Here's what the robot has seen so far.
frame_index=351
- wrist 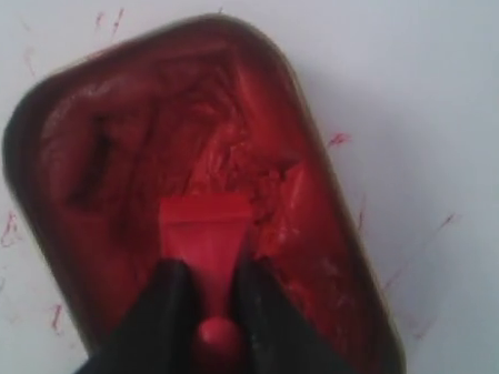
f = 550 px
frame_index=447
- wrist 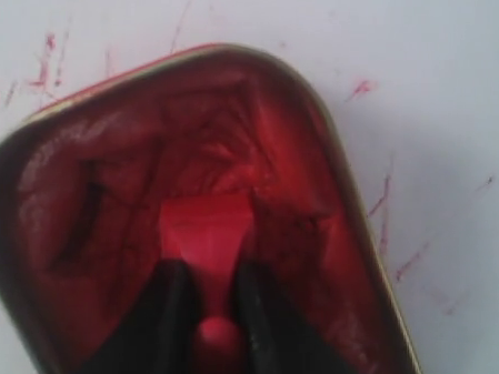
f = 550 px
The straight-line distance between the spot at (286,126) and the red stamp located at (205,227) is 3.2 centimeters.
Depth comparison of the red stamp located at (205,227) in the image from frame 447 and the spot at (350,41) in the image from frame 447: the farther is the spot at (350,41) in the image from frame 447.
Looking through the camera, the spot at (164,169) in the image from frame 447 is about 12.4 centimeters away.
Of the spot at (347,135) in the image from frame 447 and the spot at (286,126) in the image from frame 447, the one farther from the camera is the spot at (347,135) in the image from frame 447.
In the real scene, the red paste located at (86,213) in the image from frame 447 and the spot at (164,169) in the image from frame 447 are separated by 2.1 centimeters, point to point.
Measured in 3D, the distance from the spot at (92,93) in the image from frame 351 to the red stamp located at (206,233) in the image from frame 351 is 4.8 centimeters.
